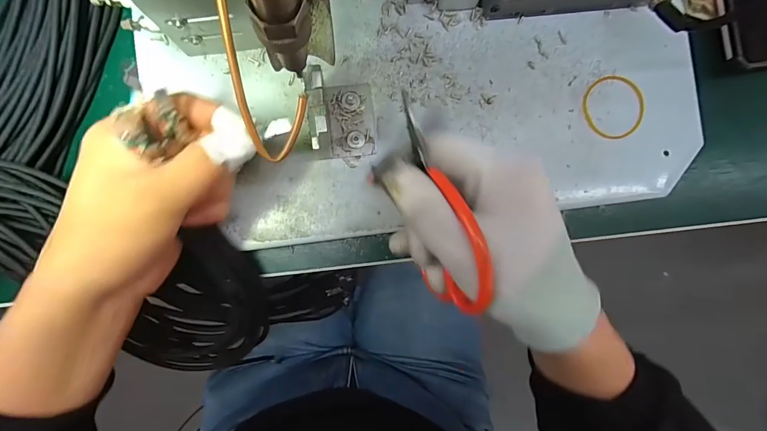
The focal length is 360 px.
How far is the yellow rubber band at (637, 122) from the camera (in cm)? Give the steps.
Edge pixels: (613, 74), (613, 139)
Physical span ≈ 4.8 cm
Apparent span = 139 - 74 = 65 px
Distance from the camera = focal length * physical span / apparent span = 360 * 4.8 / 65 = 26.6 cm
